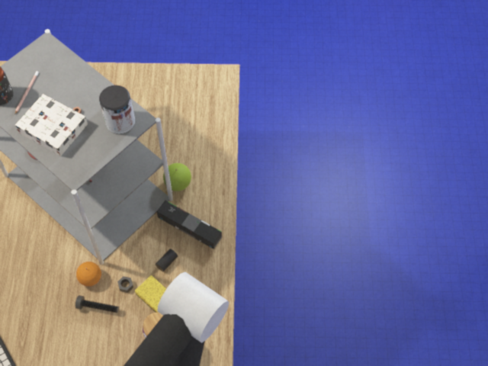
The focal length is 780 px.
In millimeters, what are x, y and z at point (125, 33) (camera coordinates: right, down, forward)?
(-522, -656, 3421)

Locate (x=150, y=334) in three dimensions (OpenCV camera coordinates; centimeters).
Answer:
(-18.6, 30.1, 154.6)

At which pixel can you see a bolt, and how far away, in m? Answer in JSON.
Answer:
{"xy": [94, 305], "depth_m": 2.132}

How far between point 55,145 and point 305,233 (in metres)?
1.308

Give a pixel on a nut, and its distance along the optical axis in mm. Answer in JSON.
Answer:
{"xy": [122, 281], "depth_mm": 2181}

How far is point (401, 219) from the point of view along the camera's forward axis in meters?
2.981

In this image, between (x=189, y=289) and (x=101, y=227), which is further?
(x=101, y=227)

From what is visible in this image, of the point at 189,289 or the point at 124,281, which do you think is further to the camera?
the point at 124,281

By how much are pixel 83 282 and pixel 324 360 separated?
981 millimetres

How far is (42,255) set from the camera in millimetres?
2232

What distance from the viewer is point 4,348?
6.836 ft

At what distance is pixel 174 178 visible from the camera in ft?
7.465

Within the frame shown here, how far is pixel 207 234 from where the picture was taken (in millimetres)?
2221

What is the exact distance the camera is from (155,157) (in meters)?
2.143

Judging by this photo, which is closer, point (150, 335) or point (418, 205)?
point (150, 335)

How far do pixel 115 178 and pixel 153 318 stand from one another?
39.4 cm

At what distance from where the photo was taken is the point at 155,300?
213.8 cm

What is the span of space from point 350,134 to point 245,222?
1.917 ft

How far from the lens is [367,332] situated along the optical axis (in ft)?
9.053
